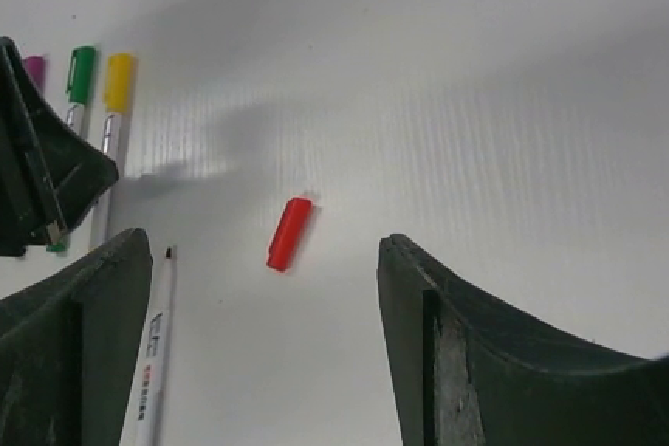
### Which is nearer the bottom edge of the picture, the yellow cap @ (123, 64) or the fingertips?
The fingertips.

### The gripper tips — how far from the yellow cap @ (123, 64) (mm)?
Approx. 290 millimetres.

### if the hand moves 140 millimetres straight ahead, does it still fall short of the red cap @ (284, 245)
No.

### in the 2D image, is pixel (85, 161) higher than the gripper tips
Yes.

